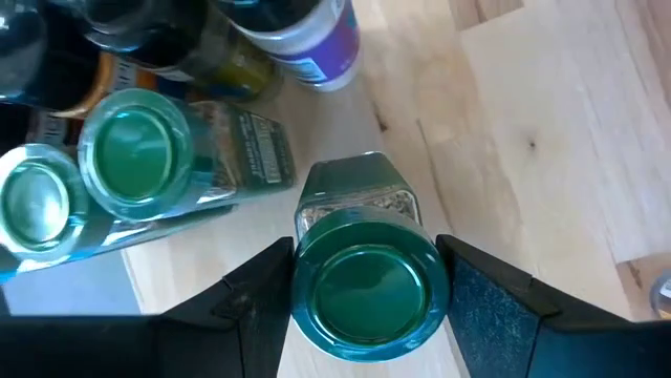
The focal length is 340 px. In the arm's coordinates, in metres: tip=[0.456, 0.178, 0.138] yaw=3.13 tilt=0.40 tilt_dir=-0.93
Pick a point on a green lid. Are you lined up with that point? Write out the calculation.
Green lid: at (371, 289)
Spot straight below the gripper: (369, 251)
Error right in the picture ~ 0.003 m
Error up in the picture ~ -0.007 m
Picture right, in the arm's axes = (cos(yaw), sin(yaw)) = (cos(3.13), sin(3.13)) = (-1.000, 0.012)
Picture up, in the arm's axes = (-sin(yaw), cos(yaw)) = (-0.012, -1.000)
Move = error right * picture right + error up * picture up = 0.003 * (-1.000, 0.012) + (-0.007) * (-0.012, -1.000) = (-0.003, 0.007) m
Goal = tip + move = (0.456, 0.178) + (-0.003, 0.007) = (0.453, 0.185) m
Length of the move = sqrt((-0.003)**2 + 0.007**2) = 0.008 m
Lined up (within 0.02 m)? 0.008 < 0.02, so yes
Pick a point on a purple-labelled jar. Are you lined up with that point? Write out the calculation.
Purple-labelled jar: at (312, 47)
Spot straight below the gripper: (369, 251)
Error right in the picture ~ -0.028 m
Error up in the picture ~ 0.077 m
Picture right, in the arm's axes = (cos(yaw), sin(yaw)) = (cos(3.13), sin(3.13)) = (-1.000, 0.012)
Picture up, in the arm's axes = (-sin(yaw), cos(yaw)) = (-0.012, -1.000)
Move = error right * picture right + error up * picture up = -0.028 * (-1.000, 0.012) + 0.077 * (-0.012, -1.000) = (0.027, -0.077) m
Goal = tip + move = (0.456, 0.178) + (0.027, -0.077) = (0.483, 0.101) m
Length of the move = sqrt(0.027**2 + (-0.077)**2) = 0.082 m
Lined up (within 0.02 m)? 0.082 >= 0.02, so no
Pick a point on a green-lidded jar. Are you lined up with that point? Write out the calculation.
Green-lidded jar: at (157, 153)
Spot straight below the gripper: (369, 251)
Error right in the picture ~ -0.068 m
Error up in the picture ~ 0.031 m
Picture right, in the arm's axes = (cos(yaw), sin(yaw)) = (cos(3.13), sin(3.13)) = (-1.000, 0.012)
Picture up, in the arm's axes = (-sin(yaw), cos(yaw)) = (-0.012, -1.000)
Move = error right * picture right + error up * picture up = -0.068 * (-1.000, 0.012) + 0.031 * (-0.012, -1.000) = (0.068, -0.032) m
Goal = tip + move = (0.456, 0.178) + (0.068, -0.032) = (0.524, 0.146) m
Length of the move = sqrt(0.068**2 + (-0.032)**2) = 0.075 m
Lined up (within 0.02 m)? 0.075 >= 0.02, so no
